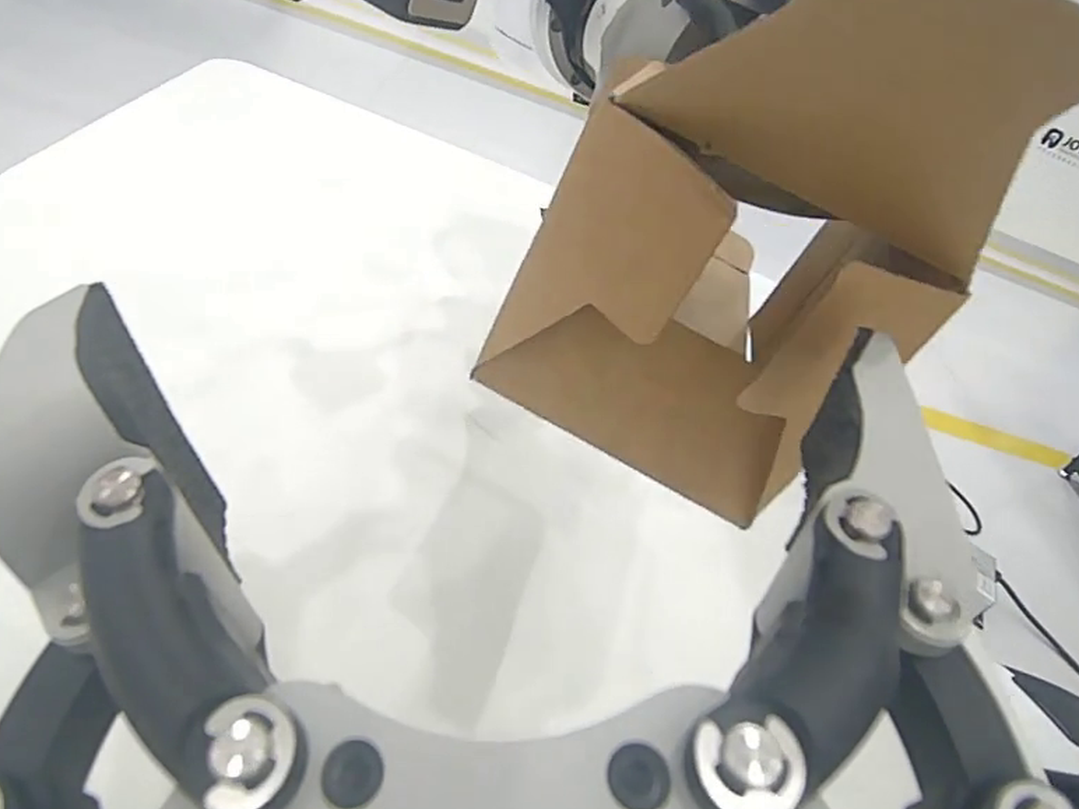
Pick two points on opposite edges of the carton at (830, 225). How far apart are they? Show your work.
Physical size ≈ 7.7 cm
Opposite edges: (625, 81), (953, 312)
Size in pixels = √((953 − 625)² + (312 − 81)²) = 401 px
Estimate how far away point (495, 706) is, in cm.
23.5
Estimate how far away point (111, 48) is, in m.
1.93
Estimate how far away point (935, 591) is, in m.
0.08
